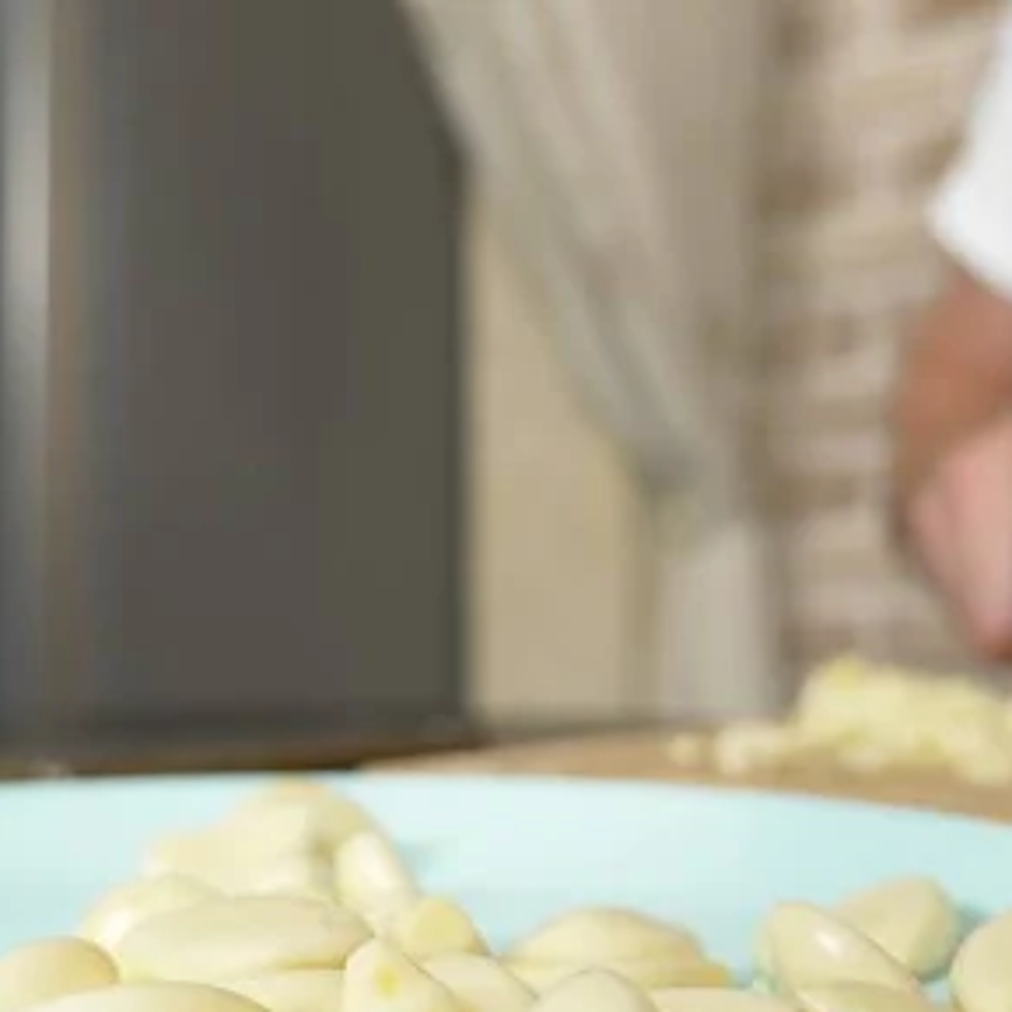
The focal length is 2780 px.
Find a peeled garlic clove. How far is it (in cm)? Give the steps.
Pixel: (239, 940)
Edge pixels: (117, 954), (365, 929)
Size in the image = √((365 − 117)² + (954 − 929)²) = 249 px
Real size ≈ 2.8 cm
Depth = focal length × real size ÷ size in the image = 2780 × 2.8 ÷ 249 = 31.3 cm
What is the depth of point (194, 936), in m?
0.312
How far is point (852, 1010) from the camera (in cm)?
29.7
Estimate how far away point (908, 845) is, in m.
0.355
